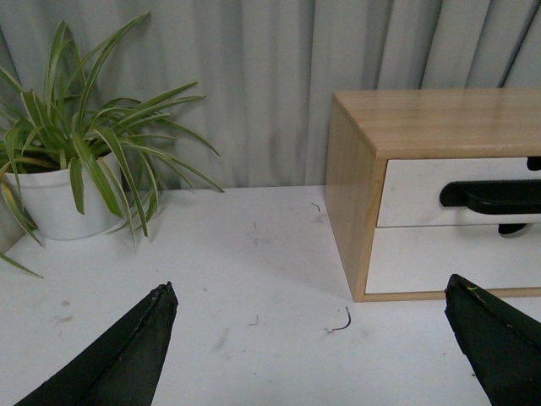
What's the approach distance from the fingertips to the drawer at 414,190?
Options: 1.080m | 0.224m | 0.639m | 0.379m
0.224m

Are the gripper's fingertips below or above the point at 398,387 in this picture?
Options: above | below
above

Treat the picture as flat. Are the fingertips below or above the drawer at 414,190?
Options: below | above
below

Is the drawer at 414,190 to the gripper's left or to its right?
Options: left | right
right

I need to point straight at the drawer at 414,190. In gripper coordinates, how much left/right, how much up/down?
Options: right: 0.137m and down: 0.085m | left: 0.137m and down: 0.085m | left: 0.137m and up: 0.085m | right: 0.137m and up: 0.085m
right: 0.137m and down: 0.085m

